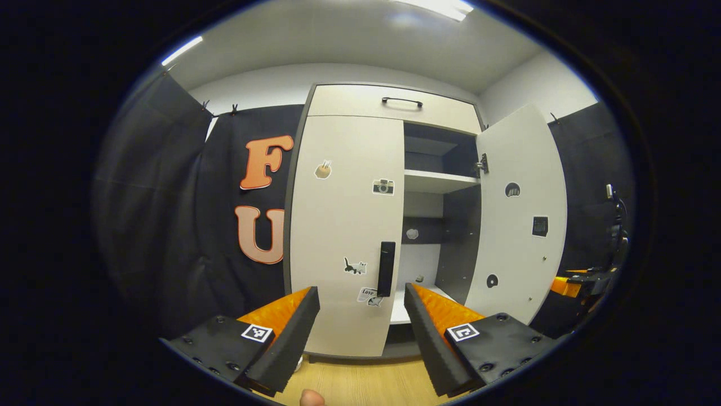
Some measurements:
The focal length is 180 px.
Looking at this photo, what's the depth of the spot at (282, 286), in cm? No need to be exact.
87 centimetres
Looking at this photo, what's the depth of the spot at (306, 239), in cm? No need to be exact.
40 centimetres
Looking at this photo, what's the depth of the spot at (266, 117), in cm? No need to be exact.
93 centimetres
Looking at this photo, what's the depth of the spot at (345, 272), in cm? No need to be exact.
40 centimetres
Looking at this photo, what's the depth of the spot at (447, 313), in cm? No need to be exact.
9 centimetres
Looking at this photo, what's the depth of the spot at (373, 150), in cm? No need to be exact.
42 centimetres
